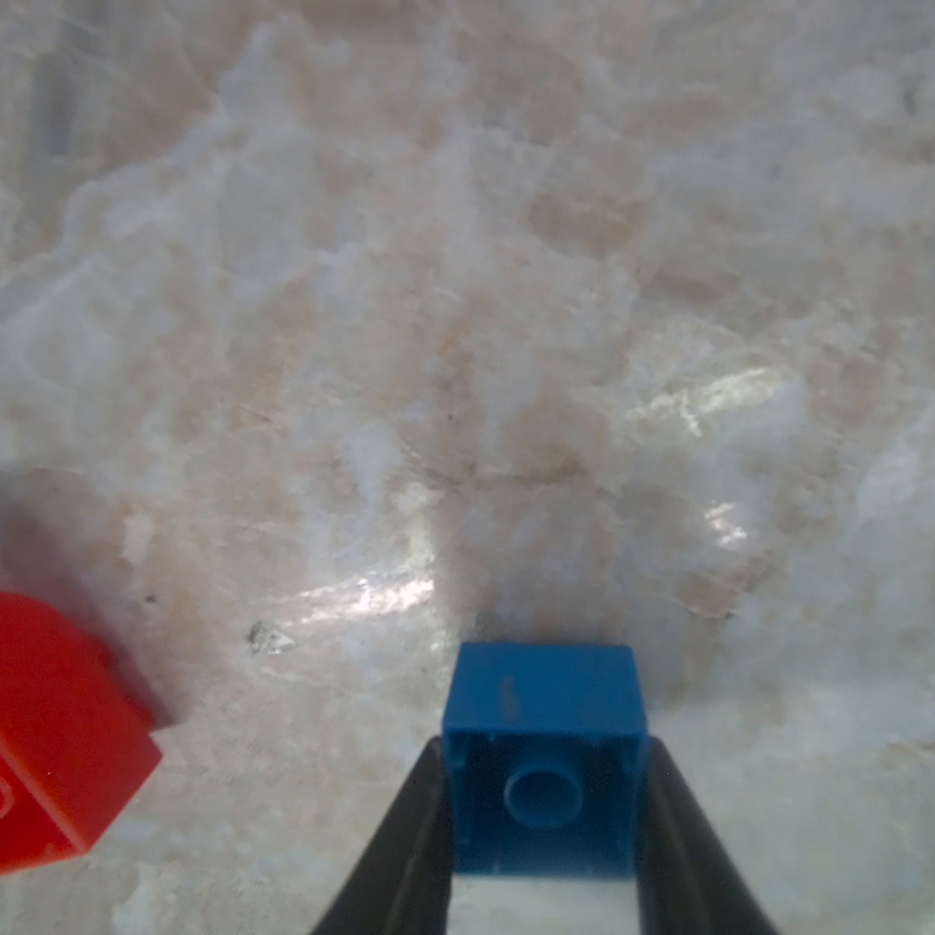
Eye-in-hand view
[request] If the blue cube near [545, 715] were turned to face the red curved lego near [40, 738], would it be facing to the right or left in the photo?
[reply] left
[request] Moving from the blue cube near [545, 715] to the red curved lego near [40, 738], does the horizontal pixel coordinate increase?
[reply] no
